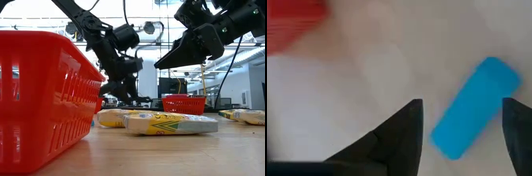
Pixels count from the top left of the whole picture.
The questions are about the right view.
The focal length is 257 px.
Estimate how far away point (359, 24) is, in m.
0.175
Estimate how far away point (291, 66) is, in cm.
21.9
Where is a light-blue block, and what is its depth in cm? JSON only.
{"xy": [476, 107], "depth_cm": 12.9}
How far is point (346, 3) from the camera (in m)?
0.179
